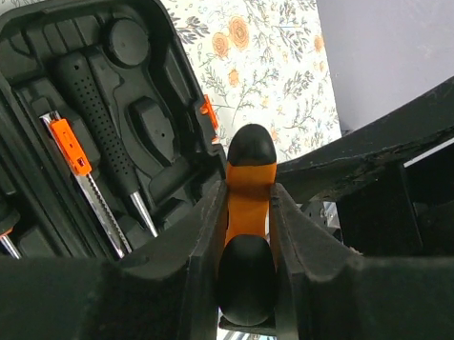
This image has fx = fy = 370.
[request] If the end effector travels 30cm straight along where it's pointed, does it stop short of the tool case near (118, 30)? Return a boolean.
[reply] False
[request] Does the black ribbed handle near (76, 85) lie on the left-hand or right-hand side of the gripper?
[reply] Left
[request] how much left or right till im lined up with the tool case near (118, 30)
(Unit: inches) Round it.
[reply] Left 4in
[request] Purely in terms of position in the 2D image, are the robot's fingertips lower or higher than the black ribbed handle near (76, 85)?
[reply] Lower
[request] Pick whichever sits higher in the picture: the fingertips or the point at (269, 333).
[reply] The fingertips
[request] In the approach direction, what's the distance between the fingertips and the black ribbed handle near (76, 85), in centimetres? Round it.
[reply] ~10cm
